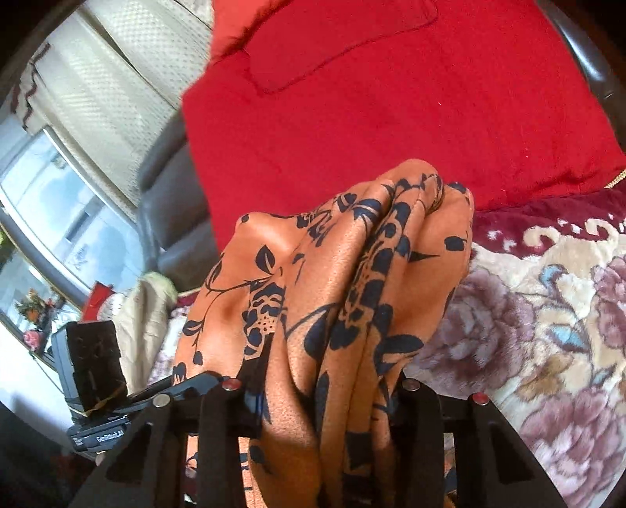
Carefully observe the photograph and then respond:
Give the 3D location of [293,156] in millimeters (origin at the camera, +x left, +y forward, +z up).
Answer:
(33, 342, 181)

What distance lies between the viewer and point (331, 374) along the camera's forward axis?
0.063 m

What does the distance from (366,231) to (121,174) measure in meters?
1.274

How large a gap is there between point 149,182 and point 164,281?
0.359 meters

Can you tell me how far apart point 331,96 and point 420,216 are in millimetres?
321

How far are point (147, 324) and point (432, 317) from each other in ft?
1.925

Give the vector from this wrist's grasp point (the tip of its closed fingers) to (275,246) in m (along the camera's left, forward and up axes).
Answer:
(0.023, 0.003, 0.051)

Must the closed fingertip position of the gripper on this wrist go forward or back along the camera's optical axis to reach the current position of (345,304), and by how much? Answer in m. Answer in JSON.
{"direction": "back", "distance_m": 0.056}

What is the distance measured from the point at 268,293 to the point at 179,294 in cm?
61.8

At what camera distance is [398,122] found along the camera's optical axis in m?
0.259

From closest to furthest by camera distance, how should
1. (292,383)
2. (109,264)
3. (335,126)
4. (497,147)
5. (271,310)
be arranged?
(292,383) < (271,310) < (497,147) < (335,126) < (109,264)

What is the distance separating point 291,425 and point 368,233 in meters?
0.065

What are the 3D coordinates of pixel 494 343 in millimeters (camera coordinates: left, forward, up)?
(-143, 146, -57)

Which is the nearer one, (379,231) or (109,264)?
(379,231)

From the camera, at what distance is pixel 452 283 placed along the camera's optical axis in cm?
7.4

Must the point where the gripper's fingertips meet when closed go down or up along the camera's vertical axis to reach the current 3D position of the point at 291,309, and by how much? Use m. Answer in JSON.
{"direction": "up", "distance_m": 0.024}

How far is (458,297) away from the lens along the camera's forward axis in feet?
0.633

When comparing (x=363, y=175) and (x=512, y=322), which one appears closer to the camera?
(x=512, y=322)

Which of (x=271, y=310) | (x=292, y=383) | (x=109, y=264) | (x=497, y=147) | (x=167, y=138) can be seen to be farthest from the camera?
(x=109, y=264)

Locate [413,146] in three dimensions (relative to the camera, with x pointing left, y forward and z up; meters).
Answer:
(-0.128, 0.262, 0.164)

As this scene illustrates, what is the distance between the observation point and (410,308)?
0.239 feet

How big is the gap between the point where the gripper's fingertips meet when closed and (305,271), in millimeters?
61

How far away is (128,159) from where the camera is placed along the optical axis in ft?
2.440

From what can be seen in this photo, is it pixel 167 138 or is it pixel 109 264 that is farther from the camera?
pixel 109 264

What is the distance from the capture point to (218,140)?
1.285 feet

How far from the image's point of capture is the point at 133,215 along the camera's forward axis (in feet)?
3.054

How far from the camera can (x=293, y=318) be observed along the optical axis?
0.075 m
